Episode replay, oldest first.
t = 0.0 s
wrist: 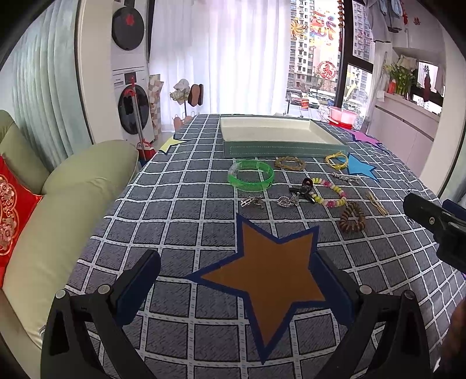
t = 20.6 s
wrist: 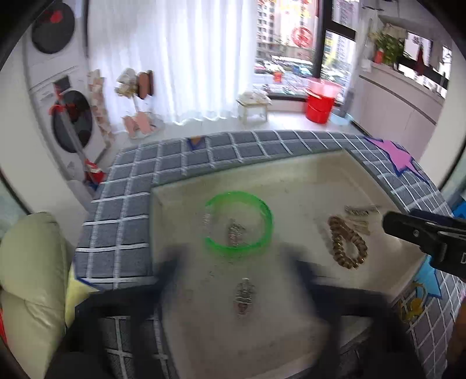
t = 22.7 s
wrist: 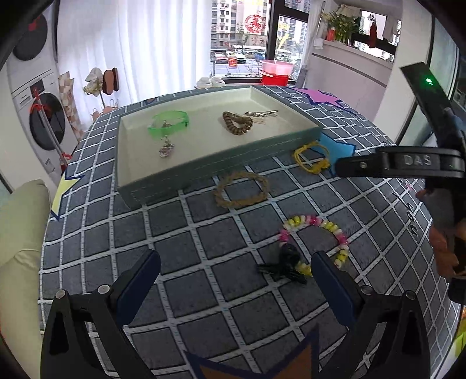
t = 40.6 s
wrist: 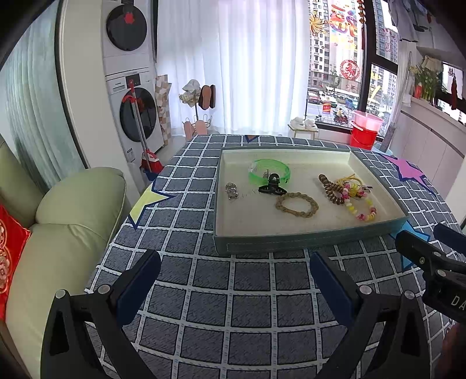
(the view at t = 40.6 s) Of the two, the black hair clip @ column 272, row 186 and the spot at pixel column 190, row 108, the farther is the spot at pixel column 190, row 108.
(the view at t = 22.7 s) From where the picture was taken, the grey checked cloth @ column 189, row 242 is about 6.1 inches away.
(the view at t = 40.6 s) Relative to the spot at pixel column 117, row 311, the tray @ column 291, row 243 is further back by 5.3 inches.
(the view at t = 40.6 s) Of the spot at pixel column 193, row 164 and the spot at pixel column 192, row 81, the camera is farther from the spot at pixel column 192, row 81.
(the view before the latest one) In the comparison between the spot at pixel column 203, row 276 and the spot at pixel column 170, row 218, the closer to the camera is the spot at pixel column 203, row 276.
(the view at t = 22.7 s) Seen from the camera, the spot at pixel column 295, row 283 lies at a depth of 5.2 inches.
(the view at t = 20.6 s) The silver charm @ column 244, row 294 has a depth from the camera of 5.5 inches.
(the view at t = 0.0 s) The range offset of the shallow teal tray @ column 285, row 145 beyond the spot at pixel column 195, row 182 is 2.2 inches.
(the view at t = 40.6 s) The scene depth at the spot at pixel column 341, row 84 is 56.0 inches.
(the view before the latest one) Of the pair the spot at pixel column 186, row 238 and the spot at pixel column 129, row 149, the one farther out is the spot at pixel column 129, row 149.
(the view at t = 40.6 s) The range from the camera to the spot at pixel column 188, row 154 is 15.2 inches.
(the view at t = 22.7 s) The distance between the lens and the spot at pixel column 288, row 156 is 9.3 inches.
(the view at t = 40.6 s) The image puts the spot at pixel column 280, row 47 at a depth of 46.7 inches.
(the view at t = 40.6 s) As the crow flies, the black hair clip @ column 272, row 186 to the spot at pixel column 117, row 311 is 9.5 inches.
